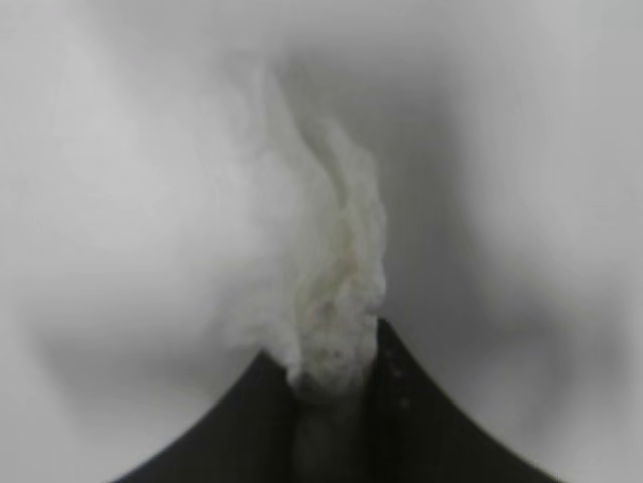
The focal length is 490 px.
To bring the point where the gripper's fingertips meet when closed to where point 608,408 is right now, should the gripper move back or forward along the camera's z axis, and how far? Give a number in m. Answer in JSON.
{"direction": "forward", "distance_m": 0.027}

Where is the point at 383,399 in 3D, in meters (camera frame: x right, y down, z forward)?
(0.010, 0.031, 0.087)

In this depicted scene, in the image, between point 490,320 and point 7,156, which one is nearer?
point 7,156

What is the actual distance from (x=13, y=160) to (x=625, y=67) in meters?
0.14

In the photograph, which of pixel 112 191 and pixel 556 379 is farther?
pixel 556 379

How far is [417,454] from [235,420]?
0.03 m

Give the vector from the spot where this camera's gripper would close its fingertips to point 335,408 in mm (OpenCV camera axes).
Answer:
(0, 3, -25)

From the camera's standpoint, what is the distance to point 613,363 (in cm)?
14.2

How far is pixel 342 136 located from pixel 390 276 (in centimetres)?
4.0

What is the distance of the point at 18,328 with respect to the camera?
4.79 inches

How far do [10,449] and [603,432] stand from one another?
17.0 centimetres

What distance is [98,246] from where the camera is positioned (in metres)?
0.12

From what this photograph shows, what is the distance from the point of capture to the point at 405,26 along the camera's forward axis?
10.4 centimetres

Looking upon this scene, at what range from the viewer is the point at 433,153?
11.4cm

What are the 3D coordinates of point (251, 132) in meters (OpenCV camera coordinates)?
(-0.015, -0.019, 0.101)

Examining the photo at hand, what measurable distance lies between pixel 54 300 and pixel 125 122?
0.157ft

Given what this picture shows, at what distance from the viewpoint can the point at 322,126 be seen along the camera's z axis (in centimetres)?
10.2

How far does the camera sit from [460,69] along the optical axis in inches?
4.26

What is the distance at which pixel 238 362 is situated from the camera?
0.403ft

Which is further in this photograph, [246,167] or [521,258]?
[521,258]

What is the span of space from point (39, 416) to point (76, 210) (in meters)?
0.06

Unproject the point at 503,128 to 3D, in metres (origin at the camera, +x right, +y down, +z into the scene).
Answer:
(0.041, -0.022, 0.114)

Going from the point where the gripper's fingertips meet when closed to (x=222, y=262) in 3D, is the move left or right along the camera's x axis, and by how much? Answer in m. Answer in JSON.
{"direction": "left", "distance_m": 0.026}

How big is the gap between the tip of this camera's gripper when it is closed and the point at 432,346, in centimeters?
3.0

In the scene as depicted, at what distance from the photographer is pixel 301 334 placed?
98mm
